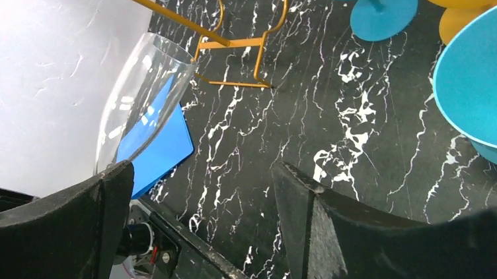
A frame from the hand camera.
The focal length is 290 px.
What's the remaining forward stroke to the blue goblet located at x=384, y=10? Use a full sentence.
The blue goblet located at x=384, y=10 lies ahead of the gripper tips, along the gripper axis, by 26.8 cm.
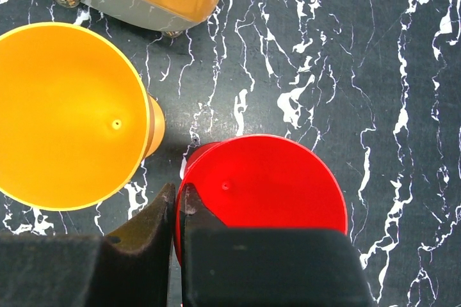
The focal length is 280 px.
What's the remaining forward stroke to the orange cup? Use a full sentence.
The orange cup lies ahead of the gripper tips, along the gripper axis, by 5.2 cm.
